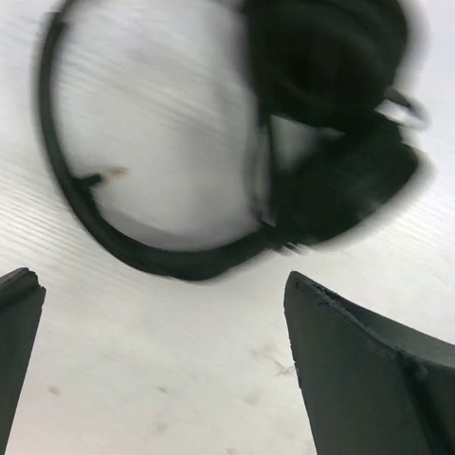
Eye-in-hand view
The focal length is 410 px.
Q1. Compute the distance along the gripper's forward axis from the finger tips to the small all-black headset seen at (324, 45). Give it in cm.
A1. 6.7 centimeters.

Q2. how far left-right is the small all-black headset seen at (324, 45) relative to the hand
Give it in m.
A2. 0.060 meters to the right.

